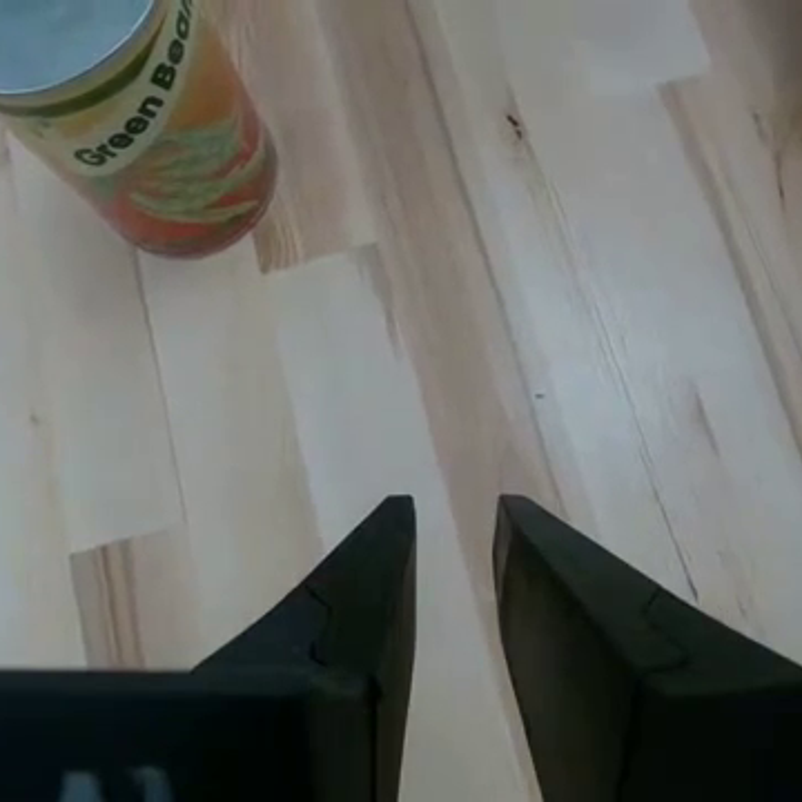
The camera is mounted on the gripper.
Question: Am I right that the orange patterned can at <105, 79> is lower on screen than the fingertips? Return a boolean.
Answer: False

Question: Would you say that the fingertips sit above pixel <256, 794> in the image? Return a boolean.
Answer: True

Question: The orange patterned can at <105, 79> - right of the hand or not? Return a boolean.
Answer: False

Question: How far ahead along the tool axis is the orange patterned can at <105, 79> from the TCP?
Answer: 9.3 cm

